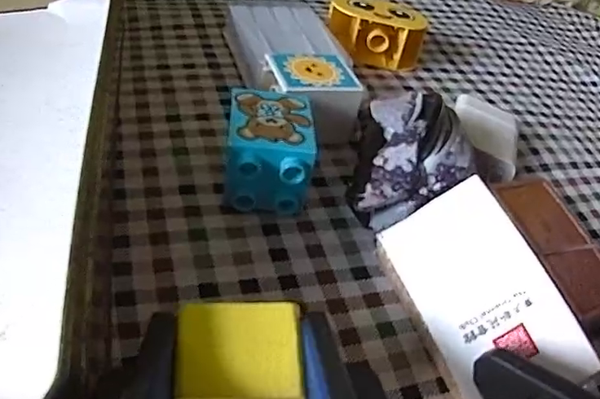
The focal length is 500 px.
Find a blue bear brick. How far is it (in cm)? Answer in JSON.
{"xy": [271, 150], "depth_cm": 17.0}
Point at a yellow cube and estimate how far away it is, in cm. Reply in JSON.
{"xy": [240, 382], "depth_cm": 10.3}
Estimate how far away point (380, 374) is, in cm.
14.5
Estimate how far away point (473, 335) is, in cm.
12.5
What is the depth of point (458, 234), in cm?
14.3
